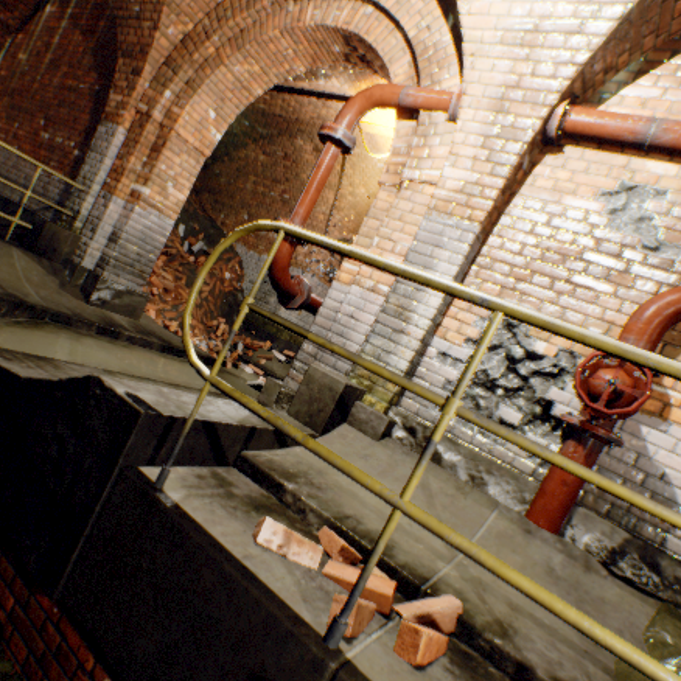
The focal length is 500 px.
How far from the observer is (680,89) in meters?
3.81

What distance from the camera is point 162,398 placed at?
8.33 ft

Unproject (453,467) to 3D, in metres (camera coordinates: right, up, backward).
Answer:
(0.81, -0.94, -3.76)

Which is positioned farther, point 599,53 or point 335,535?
point 599,53

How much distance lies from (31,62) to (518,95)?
852 cm

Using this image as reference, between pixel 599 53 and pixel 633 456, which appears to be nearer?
pixel 633 456

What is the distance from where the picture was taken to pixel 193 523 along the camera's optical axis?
2030 mm

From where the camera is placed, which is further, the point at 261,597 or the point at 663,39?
the point at 663,39

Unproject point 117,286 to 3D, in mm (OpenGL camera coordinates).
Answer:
(-2965, 707, -6319)

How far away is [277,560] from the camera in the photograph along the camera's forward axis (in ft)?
6.89

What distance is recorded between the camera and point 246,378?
7.96 meters

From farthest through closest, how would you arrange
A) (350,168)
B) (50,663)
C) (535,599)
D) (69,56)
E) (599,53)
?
1. (350,168)
2. (69,56)
3. (599,53)
4. (50,663)
5. (535,599)

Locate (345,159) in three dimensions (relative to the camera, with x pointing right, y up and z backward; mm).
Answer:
(55, 3547, -9858)

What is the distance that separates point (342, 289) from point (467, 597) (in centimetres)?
286

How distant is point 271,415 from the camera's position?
2.00 meters

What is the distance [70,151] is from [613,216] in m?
7.10

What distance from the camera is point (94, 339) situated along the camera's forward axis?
527cm

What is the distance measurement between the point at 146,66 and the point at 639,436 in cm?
669

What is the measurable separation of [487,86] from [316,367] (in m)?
2.58

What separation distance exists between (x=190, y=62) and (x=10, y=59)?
16.9ft

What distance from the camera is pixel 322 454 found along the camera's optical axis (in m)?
1.87

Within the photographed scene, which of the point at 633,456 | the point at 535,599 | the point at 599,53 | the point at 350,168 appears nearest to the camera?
the point at 535,599

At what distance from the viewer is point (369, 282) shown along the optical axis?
4.39m
